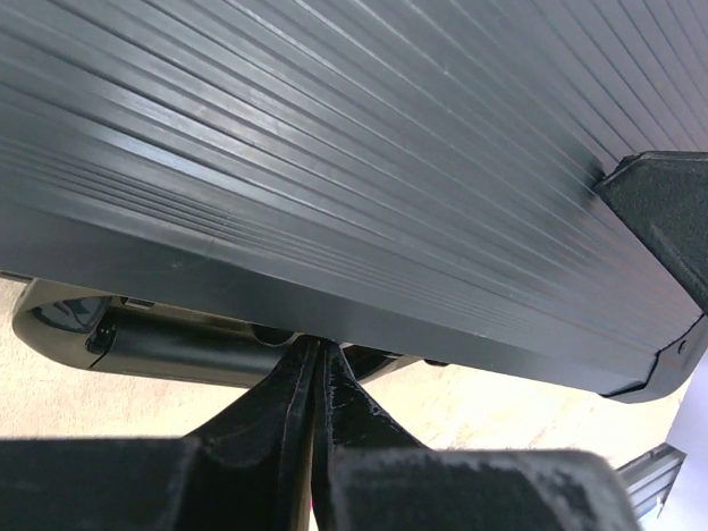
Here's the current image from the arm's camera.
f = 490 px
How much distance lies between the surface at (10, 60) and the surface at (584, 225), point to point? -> 11.9 cm
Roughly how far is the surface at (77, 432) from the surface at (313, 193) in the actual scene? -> 15.0 cm
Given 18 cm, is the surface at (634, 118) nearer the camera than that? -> yes
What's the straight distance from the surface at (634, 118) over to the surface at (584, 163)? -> 2.0 cm
